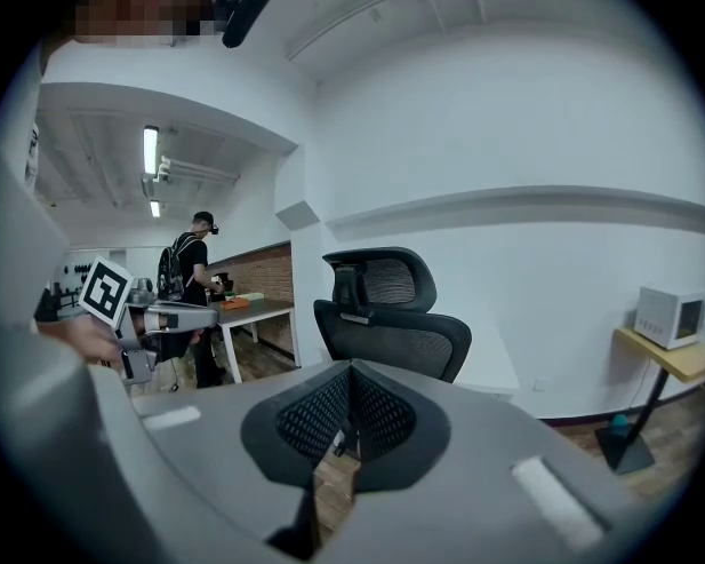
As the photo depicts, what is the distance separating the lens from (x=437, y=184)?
2.649ft

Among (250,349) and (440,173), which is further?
(250,349)

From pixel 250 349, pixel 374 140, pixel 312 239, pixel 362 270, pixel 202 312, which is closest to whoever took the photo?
pixel 202 312

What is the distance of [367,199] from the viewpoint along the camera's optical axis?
1.05m

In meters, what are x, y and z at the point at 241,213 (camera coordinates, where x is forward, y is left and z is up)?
(2.289, 1.711, 1.054)

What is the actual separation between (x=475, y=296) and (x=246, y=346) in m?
3.03

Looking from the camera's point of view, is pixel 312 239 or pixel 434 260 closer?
pixel 434 260

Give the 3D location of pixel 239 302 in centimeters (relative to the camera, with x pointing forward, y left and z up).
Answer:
(172.3, 126.3, -23.3)

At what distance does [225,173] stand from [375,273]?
3.40 m

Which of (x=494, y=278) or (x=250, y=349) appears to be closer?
(x=494, y=278)

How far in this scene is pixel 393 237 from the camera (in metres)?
1.13

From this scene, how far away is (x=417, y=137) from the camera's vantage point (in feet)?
2.66

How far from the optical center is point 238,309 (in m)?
1.67

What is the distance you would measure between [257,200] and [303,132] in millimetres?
1222

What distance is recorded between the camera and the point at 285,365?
1.94 metres

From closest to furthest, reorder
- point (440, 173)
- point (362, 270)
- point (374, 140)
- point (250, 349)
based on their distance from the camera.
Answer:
point (362, 270) → point (440, 173) → point (374, 140) → point (250, 349)

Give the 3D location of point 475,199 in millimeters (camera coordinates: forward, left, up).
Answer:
(795, -697, 463)

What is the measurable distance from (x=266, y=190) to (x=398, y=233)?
1.75 m

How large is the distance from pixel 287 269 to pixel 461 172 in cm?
181.8

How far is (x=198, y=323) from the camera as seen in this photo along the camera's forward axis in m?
0.19

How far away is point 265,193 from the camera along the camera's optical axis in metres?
1.87

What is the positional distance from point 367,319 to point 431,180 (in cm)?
86.8

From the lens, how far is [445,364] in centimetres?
36.1
